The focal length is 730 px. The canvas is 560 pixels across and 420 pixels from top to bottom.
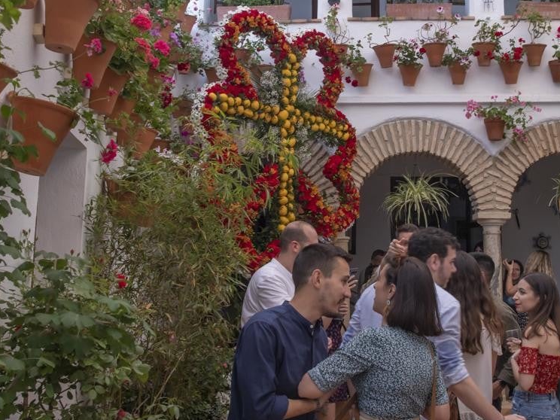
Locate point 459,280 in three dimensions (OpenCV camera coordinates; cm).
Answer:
(94, 37, 377)

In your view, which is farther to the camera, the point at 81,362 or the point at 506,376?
the point at 506,376

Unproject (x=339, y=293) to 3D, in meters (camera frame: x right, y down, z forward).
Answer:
(0.22, 0.30, 2.63)

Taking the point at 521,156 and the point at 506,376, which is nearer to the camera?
the point at 506,376

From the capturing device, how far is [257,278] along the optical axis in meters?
4.06

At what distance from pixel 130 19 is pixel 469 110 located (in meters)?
5.11

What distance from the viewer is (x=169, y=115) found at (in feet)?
16.3

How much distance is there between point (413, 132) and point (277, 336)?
5937mm

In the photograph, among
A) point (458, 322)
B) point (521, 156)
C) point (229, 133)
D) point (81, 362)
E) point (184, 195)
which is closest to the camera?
point (81, 362)

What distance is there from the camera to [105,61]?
3.65 m

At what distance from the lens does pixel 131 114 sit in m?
4.41

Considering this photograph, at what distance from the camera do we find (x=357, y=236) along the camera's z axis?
10437mm

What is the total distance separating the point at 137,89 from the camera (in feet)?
14.0

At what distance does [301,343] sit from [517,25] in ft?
21.8

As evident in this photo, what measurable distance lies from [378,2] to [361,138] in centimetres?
230

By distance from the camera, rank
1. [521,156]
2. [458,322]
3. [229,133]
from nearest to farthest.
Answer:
[458,322], [229,133], [521,156]

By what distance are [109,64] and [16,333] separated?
187 cm

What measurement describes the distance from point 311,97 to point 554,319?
4.23 metres

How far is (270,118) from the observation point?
6.50m

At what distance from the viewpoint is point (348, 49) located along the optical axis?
26.9ft

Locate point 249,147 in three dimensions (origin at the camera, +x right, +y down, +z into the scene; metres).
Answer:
(-0.23, -0.48, 5.61)

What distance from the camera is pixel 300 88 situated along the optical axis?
7973 mm
